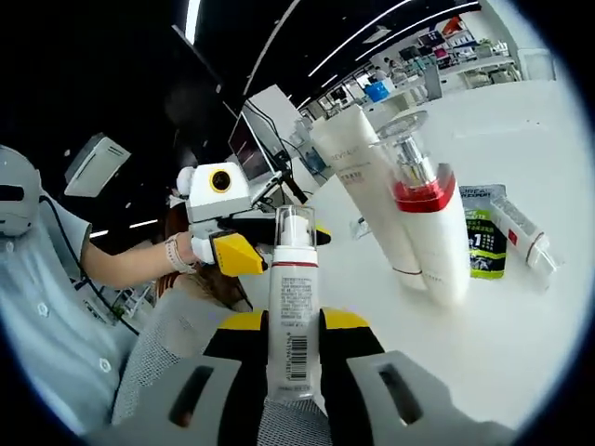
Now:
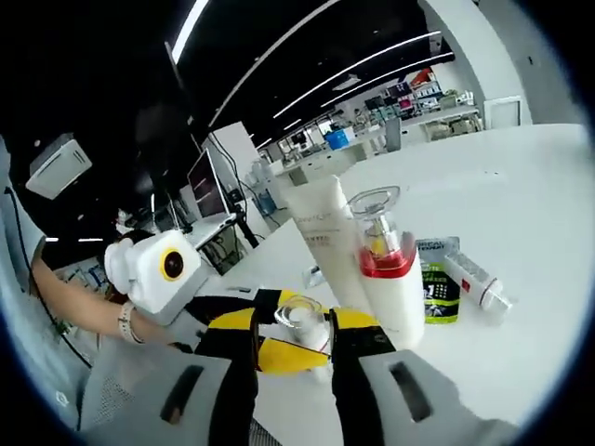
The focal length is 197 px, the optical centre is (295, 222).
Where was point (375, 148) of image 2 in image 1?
[416, 98]
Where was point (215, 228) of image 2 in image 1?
[261, 187]
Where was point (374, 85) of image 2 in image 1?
[405, 36]
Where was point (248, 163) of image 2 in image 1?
[291, 124]
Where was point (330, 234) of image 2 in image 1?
[362, 169]
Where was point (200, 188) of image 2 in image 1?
[243, 152]
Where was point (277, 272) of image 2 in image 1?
[326, 223]
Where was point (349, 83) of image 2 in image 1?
[378, 34]
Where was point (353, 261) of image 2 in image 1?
[388, 196]
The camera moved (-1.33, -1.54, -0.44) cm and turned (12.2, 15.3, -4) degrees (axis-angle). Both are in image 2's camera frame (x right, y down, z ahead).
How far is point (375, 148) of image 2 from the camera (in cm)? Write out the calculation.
Same point in image 1: (416, 98)
Lens distortion: too large to triangulate
Depth by eye ≈ 272.3 cm
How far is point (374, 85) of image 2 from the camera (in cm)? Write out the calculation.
Same point in image 1: (405, 36)
Lens distortion: too large to triangulate
Depth by eye ≈ 409.2 cm
